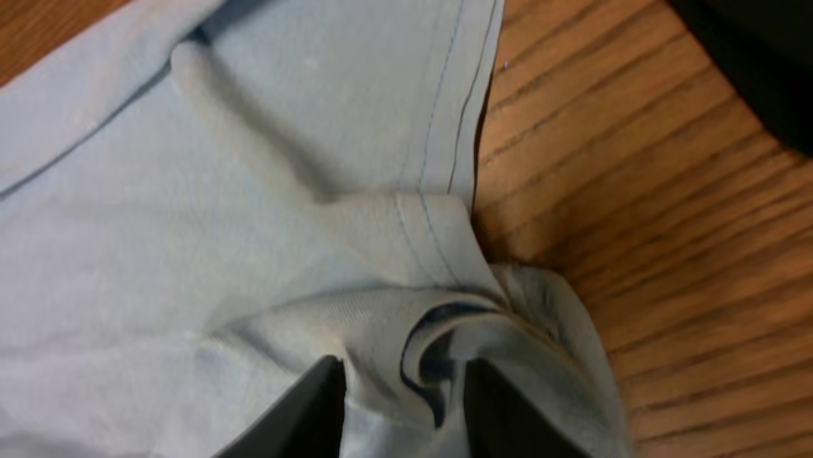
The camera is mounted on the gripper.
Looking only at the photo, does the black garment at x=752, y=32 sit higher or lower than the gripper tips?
The black garment at x=752, y=32 is higher in the photo.
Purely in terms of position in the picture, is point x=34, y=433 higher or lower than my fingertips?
Point x=34, y=433 is lower in the picture.
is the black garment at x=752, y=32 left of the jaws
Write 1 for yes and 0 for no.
0
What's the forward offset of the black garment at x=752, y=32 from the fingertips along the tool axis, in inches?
It's 1.4 in.
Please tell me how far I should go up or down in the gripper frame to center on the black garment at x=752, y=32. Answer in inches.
Shift 2.9 in up.
